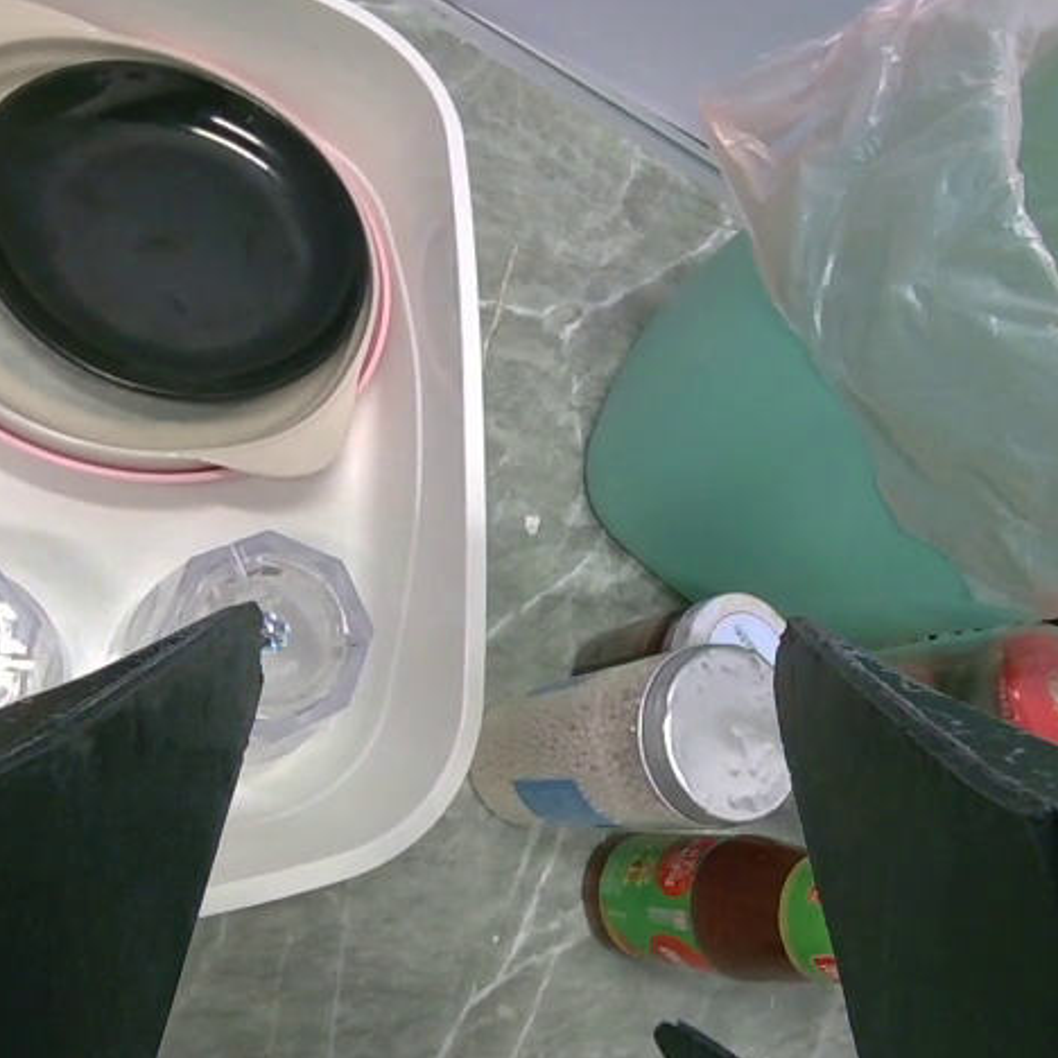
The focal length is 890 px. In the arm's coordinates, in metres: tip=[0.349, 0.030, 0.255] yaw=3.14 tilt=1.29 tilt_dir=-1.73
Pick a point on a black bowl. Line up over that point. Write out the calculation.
Black bowl: pixel (170, 236)
Going straight down, the gripper lands at: (294, 735)
Error right in the picture ≈ -0.062 m
Error up in the picture ≈ 0.201 m
Picture right, in the arm's axes = (cos(yaw), sin(yaw)) = (cos(3.14), sin(3.14)) = (-1.000, 0.002)
Picture up, in the arm's axes = (-sin(yaw), cos(yaw)) = (-0.002, -1.000)
Move = error right · picture right + error up · picture up = -0.062 · (-1.000, 0.002) + 0.201 · (-0.002, -1.000) = (0.062, -0.201) m
New position = tip + move = (0.349, 0.030) + (0.062, -0.201) = (0.411, -0.171) m
Length of the move = √(0.062² + (-0.201)²) = 0.210 m
Lined up already (within 0.02 m)? 0.210 ≥ 0.02, so no
